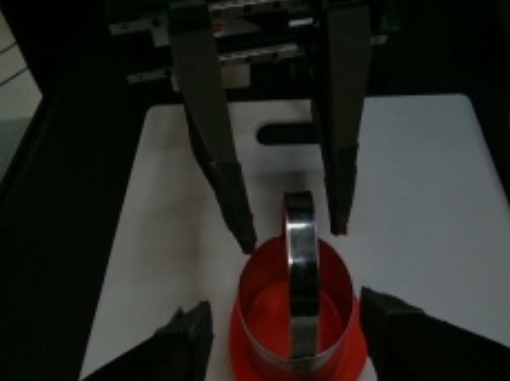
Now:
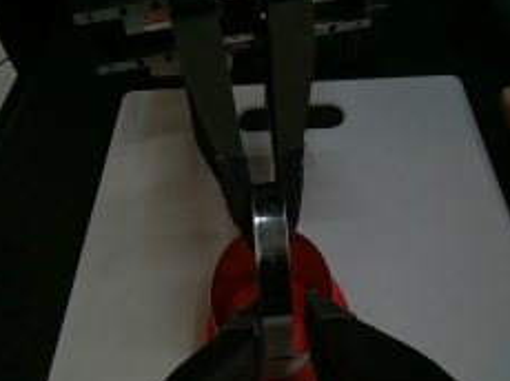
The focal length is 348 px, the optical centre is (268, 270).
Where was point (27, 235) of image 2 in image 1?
[57, 242]
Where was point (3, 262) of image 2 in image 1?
[35, 267]
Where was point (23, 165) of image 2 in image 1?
[52, 174]
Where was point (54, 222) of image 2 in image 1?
[83, 229]
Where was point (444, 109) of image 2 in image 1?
[454, 126]
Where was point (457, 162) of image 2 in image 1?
[468, 176]
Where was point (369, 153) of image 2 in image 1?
[383, 167]
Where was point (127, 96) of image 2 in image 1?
[150, 110]
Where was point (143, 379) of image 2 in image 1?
hidden
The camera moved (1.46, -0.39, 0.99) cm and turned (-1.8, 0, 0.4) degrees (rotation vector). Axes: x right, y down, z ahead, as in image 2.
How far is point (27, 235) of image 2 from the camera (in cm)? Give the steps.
In image 1: (57, 242)
Lens distortion: small, but non-square pixels can throw off triangulation
Estimated depth ≈ 23.7 cm
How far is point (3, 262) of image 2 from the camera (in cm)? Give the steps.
In image 1: (35, 267)
Lens distortion: small
Corrected for the turn = (35, 267) rotated by (1.8, 0, -0.4) degrees = (35, 258)
Disparity in x = 35 - 3 = 32 px
Pixels from centre = 35 - 268 = -233 px
Depth = (focal length · move right - pixels from centre · move ahead) / disparity = (348 · 1.46 - (-233) · 0.99) / 32 = (508.08 - (-230.67)) / 32 = 738.75 / 32 = 23.1 cm
